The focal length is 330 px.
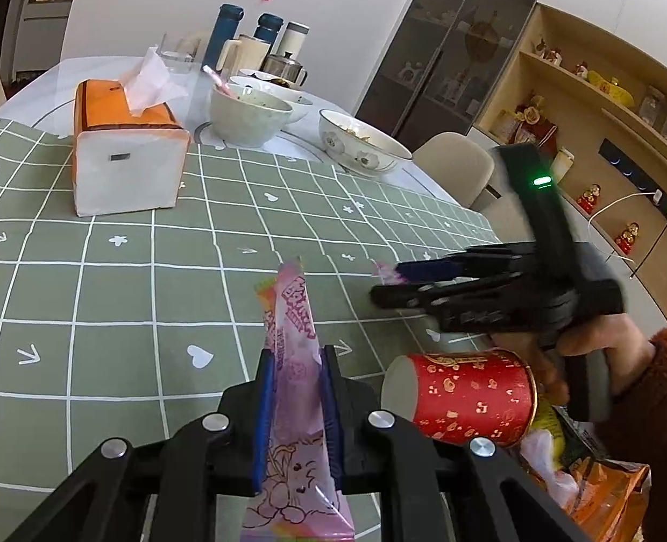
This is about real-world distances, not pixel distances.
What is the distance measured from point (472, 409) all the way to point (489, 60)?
5.433ft

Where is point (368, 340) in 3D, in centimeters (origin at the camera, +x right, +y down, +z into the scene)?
(2.6, 5.2, 24.3)

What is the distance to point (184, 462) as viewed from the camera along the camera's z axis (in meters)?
0.058

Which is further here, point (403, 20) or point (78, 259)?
point (403, 20)

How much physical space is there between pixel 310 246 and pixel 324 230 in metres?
0.039

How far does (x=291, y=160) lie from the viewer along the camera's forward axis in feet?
1.404

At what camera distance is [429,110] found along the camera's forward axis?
1.544m

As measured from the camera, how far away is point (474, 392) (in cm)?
16.4

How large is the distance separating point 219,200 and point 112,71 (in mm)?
580

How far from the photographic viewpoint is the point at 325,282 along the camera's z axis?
271 mm

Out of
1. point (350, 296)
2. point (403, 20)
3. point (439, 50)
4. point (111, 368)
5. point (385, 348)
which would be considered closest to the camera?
point (111, 368)

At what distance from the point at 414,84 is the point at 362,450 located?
6.314ft

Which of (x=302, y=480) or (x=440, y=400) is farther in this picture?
(x=440, y=400)

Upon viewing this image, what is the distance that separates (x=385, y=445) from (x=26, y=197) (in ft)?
0.983

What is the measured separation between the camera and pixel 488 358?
18.5 centimetres

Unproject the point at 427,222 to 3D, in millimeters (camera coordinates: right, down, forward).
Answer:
(148, -76, 499)

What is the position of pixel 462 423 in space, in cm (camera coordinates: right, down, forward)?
(7.3, 8.2, 15.8)

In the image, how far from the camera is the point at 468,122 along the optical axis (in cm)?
136.7

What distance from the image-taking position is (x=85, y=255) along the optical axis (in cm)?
17.6

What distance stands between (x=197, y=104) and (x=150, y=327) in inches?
18.64

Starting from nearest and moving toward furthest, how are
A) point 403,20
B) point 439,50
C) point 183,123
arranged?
point 183,123
point 439,50
point 403,20

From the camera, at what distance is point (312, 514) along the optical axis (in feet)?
0.267

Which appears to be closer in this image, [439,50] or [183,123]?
[183,123]
